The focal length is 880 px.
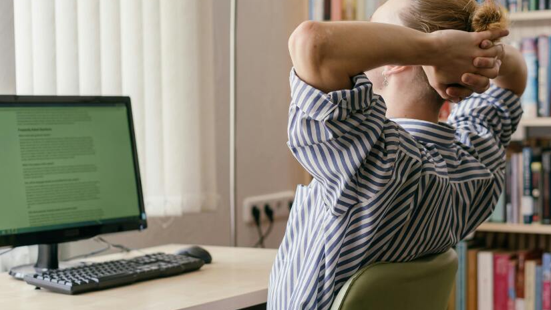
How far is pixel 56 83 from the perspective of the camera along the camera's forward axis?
2.07 metres

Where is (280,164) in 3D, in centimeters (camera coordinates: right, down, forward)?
(2, 3, 310)

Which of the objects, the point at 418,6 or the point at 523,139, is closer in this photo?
the point at 418,6

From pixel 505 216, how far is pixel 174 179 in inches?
43.8

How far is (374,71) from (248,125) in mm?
1491

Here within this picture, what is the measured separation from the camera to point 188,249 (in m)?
1.90

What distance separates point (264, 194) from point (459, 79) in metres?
1.76

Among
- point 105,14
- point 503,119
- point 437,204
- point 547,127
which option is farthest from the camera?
point 547,127

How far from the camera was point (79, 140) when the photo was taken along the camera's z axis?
1.78 metres

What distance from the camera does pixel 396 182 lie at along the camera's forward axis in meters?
1.22

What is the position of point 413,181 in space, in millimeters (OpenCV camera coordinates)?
(199, 38, 1270)

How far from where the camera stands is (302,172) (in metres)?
3.20

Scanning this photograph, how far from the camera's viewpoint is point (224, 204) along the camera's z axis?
2.78 m

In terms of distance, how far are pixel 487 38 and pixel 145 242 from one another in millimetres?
1343

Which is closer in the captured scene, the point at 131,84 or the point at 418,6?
the point at 418,6

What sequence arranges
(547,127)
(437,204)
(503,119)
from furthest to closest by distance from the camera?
(547,127) > (503,119) > (437,204)

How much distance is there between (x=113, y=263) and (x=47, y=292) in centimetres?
20

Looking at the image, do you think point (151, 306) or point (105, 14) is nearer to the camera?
point (151, 306)

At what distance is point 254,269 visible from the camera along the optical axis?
184cm

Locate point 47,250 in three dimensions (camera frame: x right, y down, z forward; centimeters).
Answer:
(-45, 19, 173)

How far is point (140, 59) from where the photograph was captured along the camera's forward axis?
2.31m

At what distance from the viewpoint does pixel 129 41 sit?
2.29m

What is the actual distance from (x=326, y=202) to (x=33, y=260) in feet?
3.30
